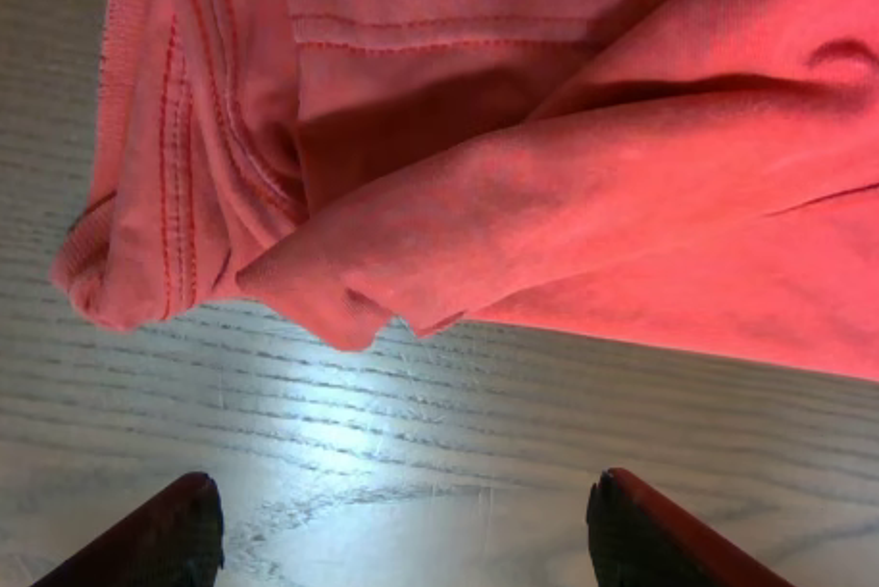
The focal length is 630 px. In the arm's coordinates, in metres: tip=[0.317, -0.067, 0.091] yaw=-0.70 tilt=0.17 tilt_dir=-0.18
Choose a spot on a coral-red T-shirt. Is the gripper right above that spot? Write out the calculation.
Coral-red T-shirt: pixel (595, 149)
Going straight down, the gripper lands at: (366, 333)
Offset right in the picture ≈ 0.052 m
Offset up in the picture ≈ 0.044 m
Picture right, in the arm's axes = (cos(yaw), sin(yaw)) = (cos(-0.70), sin(-0.70)) = (0.765, -0.644)
Picture up, in the arm's axes = (-sin(yaw), cos(yaw)) = (0.644, 0.765)
Move = offset right × picture right + offset up × picture up = 0.052 × (0.765, -0.644) + 0.044 × (0.644, 0.765) = (0.068, 0.000) m
Goal = tip + move = (0.317, -0.067) + (0.068, 0.000) = (0.385, -0.067) m
Distance to move = √(0.068² + 0.000²) = 0.068 m
Lined up (within 0.02 m)? 0.068 ≥ 0.02, so no
